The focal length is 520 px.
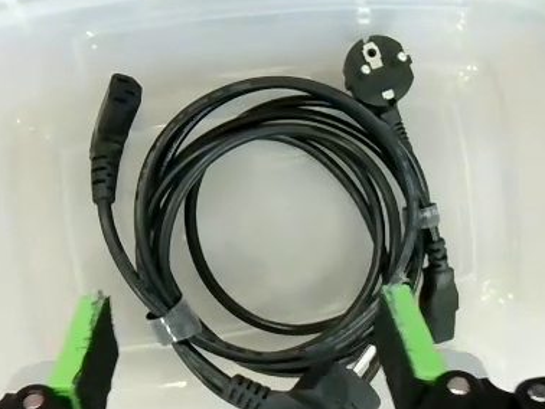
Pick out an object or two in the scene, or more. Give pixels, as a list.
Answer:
- coiled black cable (277, 242)

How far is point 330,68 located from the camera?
281mm

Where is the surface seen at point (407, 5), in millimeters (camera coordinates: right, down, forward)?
(64, -92, 226)

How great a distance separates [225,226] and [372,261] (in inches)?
3.25

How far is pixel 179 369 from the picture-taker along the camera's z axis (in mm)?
284

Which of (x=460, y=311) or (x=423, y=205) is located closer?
(x=423, y=205)

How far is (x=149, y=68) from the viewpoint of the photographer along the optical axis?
263 mm

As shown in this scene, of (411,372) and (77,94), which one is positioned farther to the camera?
(77,94)

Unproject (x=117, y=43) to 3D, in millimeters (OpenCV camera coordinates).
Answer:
(-69, -71, 218)

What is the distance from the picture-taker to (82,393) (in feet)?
0.349

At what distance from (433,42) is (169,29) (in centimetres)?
15.6

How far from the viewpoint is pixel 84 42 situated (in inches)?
8.18

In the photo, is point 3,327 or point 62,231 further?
point 62,231

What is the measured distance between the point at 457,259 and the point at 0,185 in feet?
0.895

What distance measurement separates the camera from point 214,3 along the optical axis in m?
0.196

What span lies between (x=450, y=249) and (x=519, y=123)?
0.091 m

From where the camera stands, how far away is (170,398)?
11.32 inches

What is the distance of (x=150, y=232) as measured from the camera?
0.247 m
